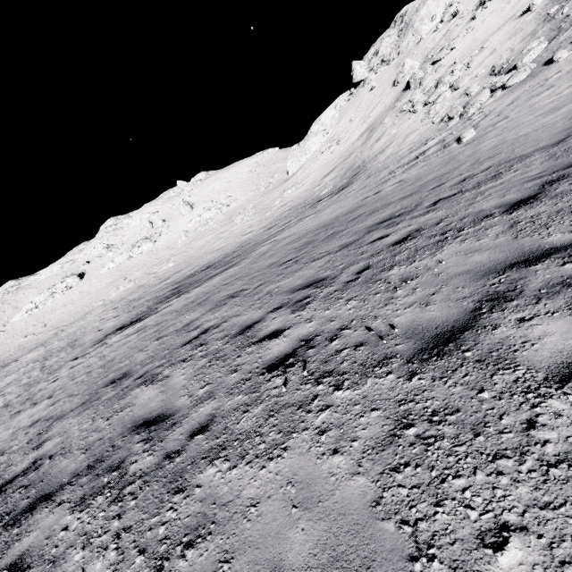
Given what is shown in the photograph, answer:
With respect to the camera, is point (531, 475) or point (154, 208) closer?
point (531, 475)

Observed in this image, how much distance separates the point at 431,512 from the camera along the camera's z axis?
169cm

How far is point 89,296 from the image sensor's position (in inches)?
1895

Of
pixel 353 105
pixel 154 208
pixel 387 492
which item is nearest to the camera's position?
pixel 387 492

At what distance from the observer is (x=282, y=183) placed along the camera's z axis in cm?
4684

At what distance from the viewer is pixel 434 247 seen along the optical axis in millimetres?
5246

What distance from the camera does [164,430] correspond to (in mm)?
4105

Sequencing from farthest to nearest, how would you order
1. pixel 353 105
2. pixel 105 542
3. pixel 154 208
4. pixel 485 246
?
pixel 154 208, pixel 353 105, pixel 485 246, pixel 105 542

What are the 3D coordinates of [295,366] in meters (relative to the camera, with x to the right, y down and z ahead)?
(0.13, 1.11, 3.92)

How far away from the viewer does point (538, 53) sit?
16.5 meters

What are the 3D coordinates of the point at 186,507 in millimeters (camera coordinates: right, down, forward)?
(-918, 2038, 2635)

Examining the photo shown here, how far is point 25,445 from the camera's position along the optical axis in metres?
6.92

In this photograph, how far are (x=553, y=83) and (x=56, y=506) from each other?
21.7m

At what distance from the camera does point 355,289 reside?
5.28 metres

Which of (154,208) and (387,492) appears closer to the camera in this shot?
(387,492)

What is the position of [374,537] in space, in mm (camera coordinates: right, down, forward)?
(533, 1509, 1715)

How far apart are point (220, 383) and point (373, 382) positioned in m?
2.61

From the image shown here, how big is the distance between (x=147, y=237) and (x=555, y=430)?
63.2 metres

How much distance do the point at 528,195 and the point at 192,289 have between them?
55.9 ft

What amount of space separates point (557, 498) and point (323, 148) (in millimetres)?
46246

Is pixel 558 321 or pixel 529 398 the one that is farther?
pixel 558 321

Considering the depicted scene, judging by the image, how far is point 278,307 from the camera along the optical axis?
6.41 metres

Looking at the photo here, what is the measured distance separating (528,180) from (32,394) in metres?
22.9
